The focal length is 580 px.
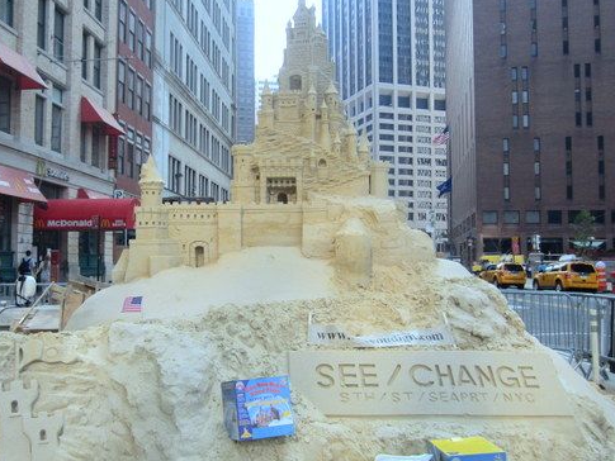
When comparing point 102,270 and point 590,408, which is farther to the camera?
point 102,270

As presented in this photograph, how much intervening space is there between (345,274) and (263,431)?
218 inches

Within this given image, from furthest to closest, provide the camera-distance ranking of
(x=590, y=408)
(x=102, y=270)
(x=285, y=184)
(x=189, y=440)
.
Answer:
(x=102, y=270), (x=285, y=184), (x=590, y=408), (x=189, y=440)

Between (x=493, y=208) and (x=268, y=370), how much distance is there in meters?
63.6

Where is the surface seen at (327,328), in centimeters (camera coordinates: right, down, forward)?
(31, 153, 919)

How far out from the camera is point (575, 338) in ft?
38.5

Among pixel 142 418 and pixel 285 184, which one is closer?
pixel 142 418

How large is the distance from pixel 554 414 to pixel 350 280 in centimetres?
451

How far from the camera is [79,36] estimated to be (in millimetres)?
27853

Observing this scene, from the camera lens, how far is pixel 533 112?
68205 mm

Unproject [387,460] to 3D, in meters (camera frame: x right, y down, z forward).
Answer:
(0.87, 2.54, 6.58)

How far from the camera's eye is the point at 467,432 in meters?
7.68

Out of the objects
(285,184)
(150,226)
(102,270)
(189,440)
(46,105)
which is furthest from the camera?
(102,270)

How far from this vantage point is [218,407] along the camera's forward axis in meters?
7.08

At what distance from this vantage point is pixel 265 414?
6671 mm

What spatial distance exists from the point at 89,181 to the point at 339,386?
2458 centimetres

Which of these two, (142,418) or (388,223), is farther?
(388,223)

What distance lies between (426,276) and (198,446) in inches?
260

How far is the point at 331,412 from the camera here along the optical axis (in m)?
7.81

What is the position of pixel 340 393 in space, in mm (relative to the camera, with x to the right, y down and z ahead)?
(439, 2207, 8025)

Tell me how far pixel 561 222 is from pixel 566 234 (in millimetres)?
1562

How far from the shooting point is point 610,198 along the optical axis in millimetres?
66595

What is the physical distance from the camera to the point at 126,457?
6842 millimetres
